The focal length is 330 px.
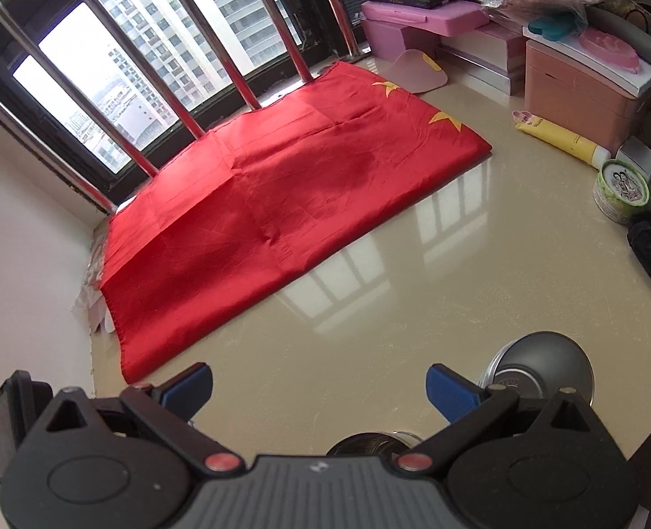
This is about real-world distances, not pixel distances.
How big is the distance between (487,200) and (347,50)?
21.10 inches

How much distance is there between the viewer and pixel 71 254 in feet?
1.942

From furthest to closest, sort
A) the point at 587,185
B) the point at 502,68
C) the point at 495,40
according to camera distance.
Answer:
the point at 502,68
the point at 495,40
the point at 587,185

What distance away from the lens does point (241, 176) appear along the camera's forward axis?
0.486 metres

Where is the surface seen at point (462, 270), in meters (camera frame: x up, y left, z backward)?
(-0.005, -0.152, -0.341)

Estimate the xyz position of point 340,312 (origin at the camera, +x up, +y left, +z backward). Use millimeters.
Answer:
(-54, -16, -368)

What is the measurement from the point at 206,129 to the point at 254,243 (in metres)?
0.424

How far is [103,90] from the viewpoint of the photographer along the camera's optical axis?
48.2 cm

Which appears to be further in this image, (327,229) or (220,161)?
(220,161)

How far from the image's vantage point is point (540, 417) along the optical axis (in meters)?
0.062

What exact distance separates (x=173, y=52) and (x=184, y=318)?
521 mm

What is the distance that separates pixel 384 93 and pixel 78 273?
732 mm

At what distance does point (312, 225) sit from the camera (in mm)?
440

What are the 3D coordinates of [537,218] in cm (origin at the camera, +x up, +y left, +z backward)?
(6.0, -25.7, -33.6)

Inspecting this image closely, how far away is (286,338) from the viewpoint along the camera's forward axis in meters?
0.375

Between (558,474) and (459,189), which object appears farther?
(459,189)

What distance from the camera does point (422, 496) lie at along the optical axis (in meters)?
0.043

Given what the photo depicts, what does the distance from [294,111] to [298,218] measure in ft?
0.831

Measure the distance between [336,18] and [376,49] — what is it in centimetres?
12.0

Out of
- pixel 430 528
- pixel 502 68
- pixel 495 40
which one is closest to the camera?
pixel 430 528

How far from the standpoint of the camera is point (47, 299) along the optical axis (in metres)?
0.454

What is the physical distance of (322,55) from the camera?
0.697 m

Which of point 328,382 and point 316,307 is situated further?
point 316,307
